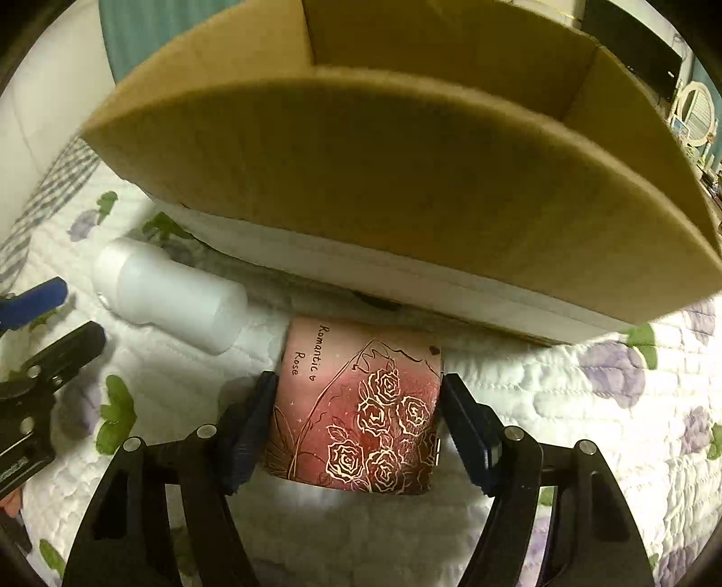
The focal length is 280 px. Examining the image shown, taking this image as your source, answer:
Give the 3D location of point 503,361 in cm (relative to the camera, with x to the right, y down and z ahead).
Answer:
(6.5, 2.7, 11.3)

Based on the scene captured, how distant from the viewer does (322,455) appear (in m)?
0.080

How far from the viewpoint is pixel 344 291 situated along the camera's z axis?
131 millimetres

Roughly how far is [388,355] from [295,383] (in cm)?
3.4

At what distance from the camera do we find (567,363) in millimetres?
106

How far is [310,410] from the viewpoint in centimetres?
8.6

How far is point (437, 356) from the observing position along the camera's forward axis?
9.7 cm

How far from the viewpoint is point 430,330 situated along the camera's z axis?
12.1cm

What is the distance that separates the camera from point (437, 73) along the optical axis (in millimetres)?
161

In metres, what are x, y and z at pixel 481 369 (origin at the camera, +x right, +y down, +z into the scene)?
(0.053, 0.029, 0.113)

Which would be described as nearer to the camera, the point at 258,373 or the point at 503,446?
the point at 503,446

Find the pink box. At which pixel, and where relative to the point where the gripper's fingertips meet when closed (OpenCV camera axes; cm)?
[361,407], offset (-0.1, -0.2, -4.2)

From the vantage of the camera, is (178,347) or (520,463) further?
(178,347)

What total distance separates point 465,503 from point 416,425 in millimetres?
45

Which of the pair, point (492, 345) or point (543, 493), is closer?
point (543, 493)

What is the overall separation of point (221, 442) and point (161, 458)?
0.064 ft

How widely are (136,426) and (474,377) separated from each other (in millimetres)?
168

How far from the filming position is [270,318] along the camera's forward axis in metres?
0.126
